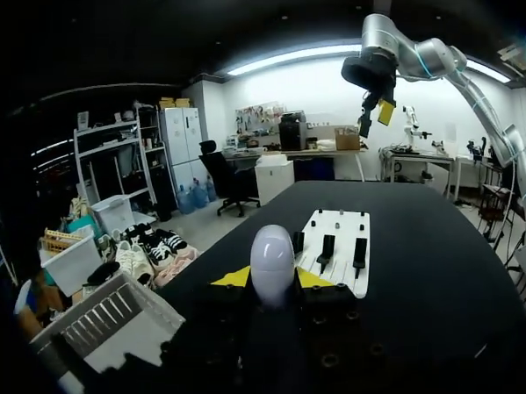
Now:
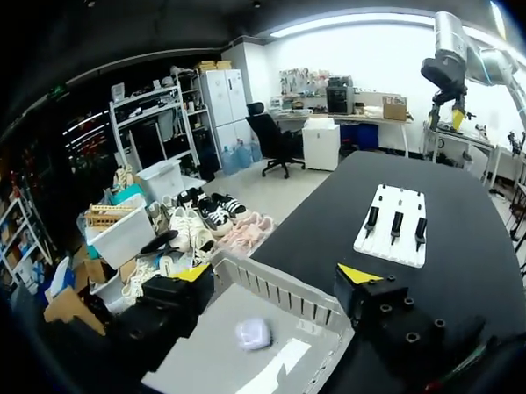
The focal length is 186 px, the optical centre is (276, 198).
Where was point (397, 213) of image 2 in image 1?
[326, 236]
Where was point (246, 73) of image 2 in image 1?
[203, 111]
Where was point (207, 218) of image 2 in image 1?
[150, 253]
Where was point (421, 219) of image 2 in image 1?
[358, 239]
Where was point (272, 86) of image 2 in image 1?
[228, 125]
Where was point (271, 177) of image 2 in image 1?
[227, 216]
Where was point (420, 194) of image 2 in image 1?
[364, 214]
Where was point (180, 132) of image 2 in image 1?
[138, 168]
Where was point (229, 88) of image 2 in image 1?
[186, 126]
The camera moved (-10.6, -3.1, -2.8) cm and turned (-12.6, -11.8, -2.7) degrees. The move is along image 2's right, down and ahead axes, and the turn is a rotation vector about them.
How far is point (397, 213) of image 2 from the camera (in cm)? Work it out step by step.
Same point in image 1: (326, 236)
Lens distortion: too large to triangulate
Depth ≈ 34.3 cm
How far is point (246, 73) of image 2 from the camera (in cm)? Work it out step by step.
Same point in image 1: (203, 111)
Lens distortion: too large to triangulate
Depth ≈ 308.4 cm
